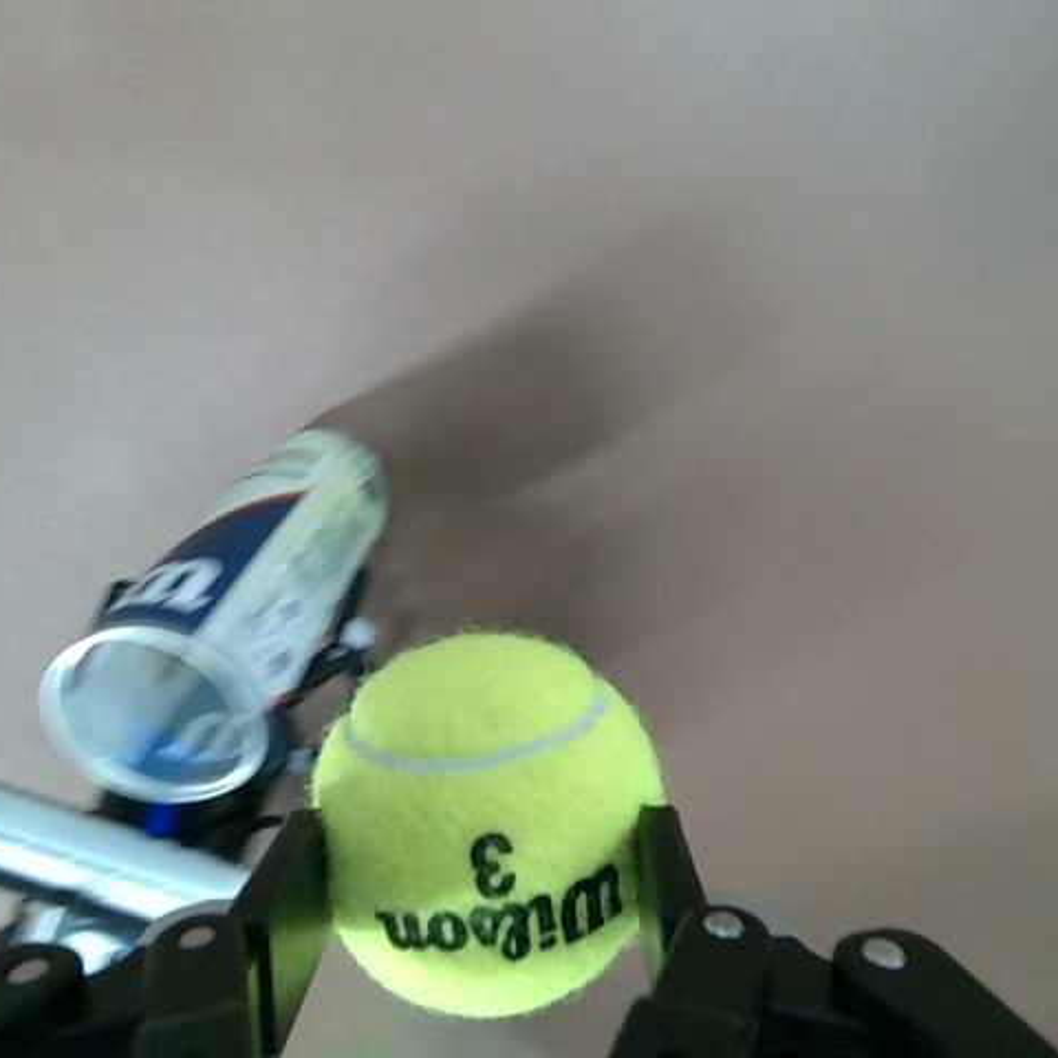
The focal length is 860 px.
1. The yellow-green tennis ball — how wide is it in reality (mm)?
60
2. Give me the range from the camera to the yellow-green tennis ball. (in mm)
136
